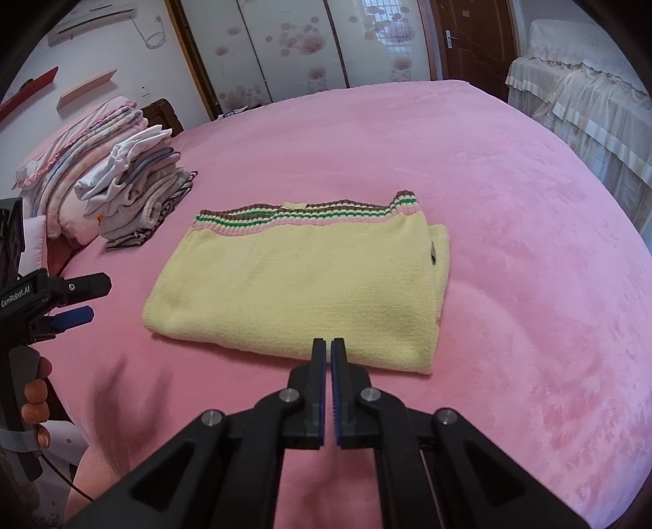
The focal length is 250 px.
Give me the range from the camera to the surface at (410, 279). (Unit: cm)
18.9
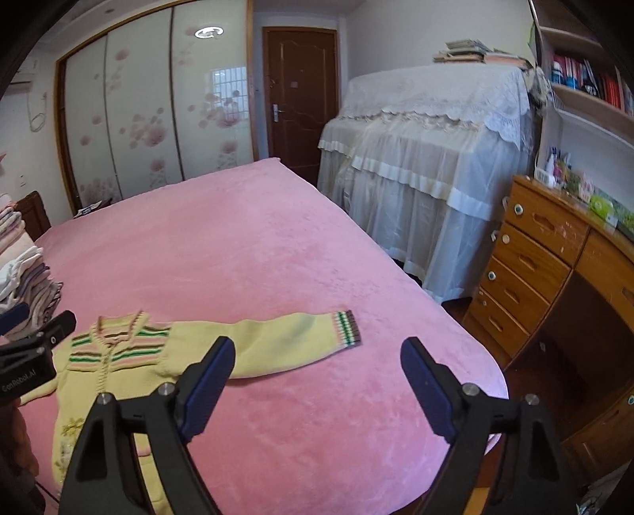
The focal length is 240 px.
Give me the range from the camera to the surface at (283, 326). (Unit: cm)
36.3
